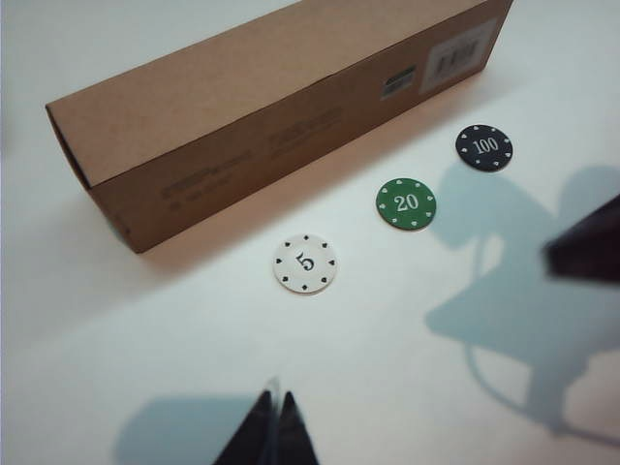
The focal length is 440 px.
Q: Splitting the image down the middle and listing items per half, on which half's list, left or right, does the box seen at x=169, y=140 not appear?
A: Right
Q: To move the box seen at x=169, y=140 closer to the middle of the picture, which way would it have to go, left or right?
A: Right
